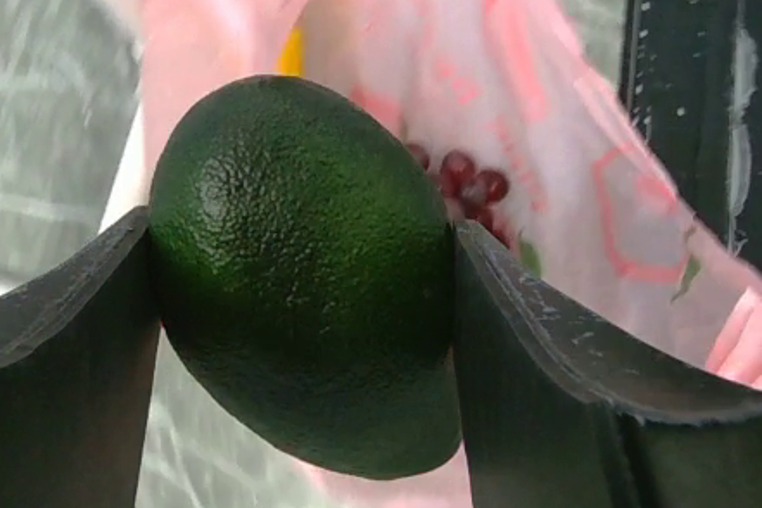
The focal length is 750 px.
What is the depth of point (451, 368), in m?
0.140
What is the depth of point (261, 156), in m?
0.131
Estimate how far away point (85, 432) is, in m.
0.093
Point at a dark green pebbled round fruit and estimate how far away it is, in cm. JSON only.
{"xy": [299, 222], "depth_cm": 12.8}
